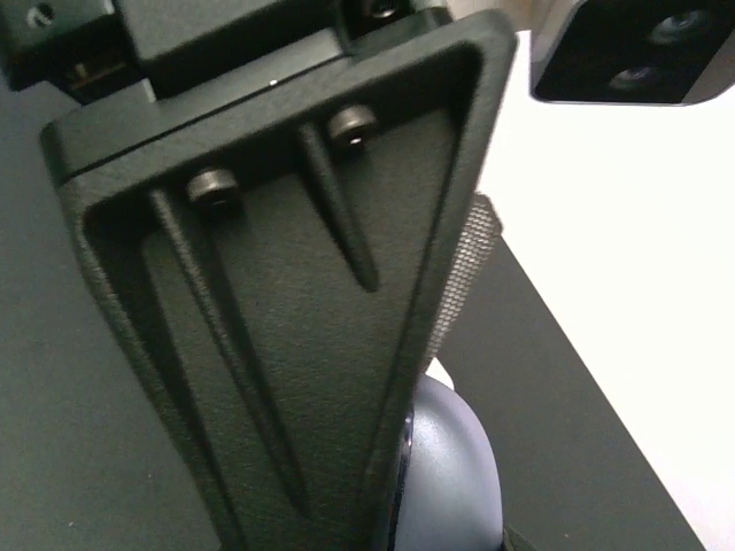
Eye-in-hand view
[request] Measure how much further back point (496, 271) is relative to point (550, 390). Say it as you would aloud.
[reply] Nine centimetres
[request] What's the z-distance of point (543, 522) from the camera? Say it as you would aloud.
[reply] Forty-seven centimetres
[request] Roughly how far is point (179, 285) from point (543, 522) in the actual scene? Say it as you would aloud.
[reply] Fifty centimetres
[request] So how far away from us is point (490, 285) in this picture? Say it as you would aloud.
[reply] Sixty-five centimetres
